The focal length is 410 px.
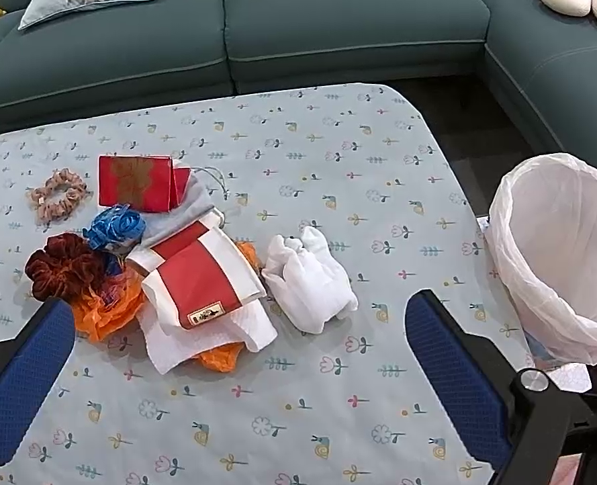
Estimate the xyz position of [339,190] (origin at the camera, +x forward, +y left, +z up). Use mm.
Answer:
(465, -47, 58)

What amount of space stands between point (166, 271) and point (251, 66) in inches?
28.24

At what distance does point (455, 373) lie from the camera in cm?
9.5

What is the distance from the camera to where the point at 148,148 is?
1.681 ft

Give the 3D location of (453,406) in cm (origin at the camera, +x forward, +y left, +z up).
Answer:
(9.5, -4.0, -4.2)

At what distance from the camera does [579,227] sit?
1.636ft

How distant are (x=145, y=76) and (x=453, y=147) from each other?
34.47 inches

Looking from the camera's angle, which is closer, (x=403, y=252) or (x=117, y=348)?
(x=117, y=348)

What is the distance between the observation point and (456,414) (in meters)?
0.093

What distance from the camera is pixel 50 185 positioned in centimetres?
46.1

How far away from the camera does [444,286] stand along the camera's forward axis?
0.394 m

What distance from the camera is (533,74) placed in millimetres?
772

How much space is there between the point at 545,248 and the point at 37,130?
2.659 feet

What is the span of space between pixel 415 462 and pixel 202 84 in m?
0.904

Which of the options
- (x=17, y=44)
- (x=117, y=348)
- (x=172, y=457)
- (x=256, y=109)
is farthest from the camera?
(x=17, y=44)

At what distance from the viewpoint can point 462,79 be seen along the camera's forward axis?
1248mm

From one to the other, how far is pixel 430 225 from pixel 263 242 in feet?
0.594

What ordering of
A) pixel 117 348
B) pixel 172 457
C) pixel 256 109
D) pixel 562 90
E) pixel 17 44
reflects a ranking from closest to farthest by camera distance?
pixel 172 457 < pixel 117 348 < pixel 256 109 < pixel 562 90 < pixel 17 44

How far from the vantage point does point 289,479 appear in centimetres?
29.4

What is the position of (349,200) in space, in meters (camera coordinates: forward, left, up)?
(0.457, -0.057, 0.046)

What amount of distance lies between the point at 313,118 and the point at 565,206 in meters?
0.382

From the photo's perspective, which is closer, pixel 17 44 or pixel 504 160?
pixel 17 44

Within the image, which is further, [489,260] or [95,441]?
[489,260]
